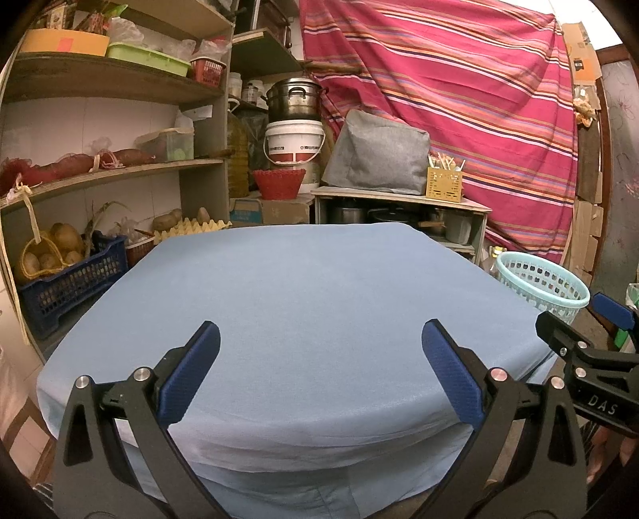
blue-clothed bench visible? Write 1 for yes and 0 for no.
1
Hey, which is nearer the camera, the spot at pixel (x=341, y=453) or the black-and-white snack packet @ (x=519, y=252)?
Not found
